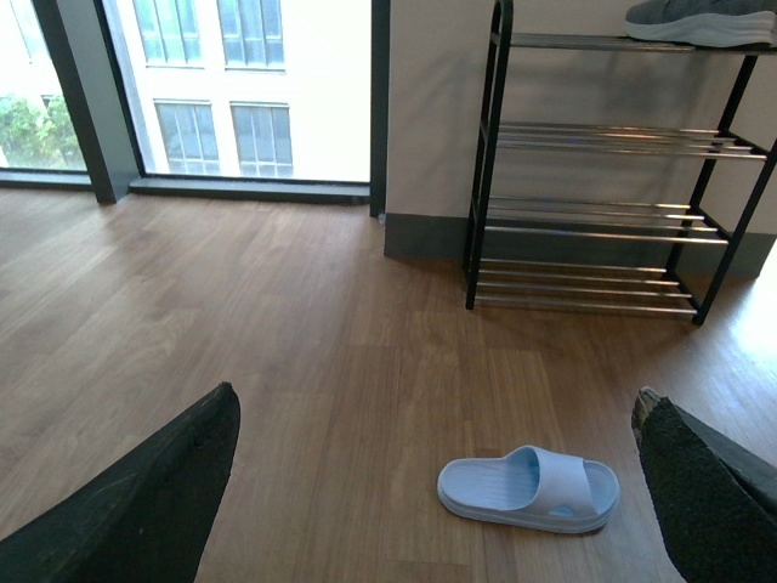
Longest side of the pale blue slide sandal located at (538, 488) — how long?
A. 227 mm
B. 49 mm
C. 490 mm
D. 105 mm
A
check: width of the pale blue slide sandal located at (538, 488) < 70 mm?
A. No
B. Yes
A
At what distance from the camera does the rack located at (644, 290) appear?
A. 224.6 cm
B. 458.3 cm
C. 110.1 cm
C
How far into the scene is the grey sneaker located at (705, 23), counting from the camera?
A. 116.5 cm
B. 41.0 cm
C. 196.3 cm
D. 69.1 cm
D
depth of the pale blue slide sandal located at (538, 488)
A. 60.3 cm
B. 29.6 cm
A
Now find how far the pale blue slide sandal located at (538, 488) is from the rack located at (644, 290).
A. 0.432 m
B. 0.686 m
B
